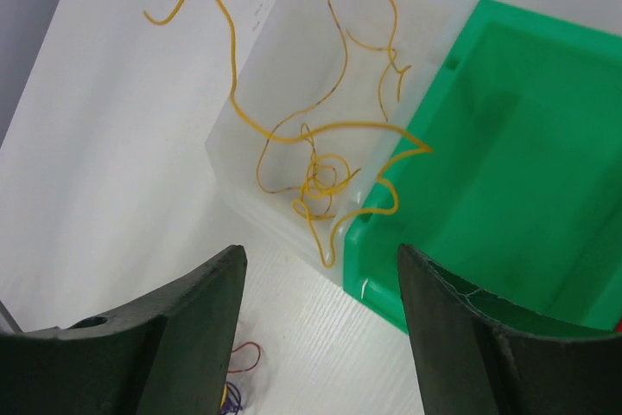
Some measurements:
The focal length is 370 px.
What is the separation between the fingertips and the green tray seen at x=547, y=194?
165 millimeters
